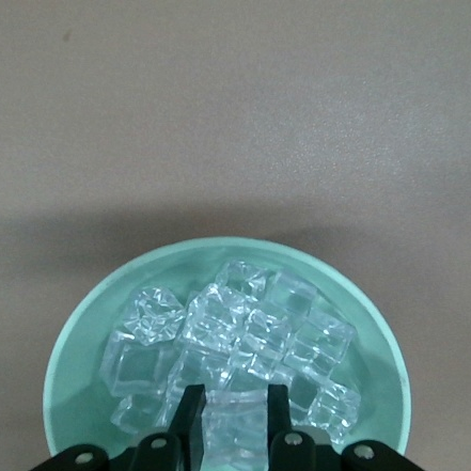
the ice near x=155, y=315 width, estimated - 0.9 inches
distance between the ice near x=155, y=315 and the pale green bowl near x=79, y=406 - 1.8 inches
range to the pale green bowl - 6.4 inches
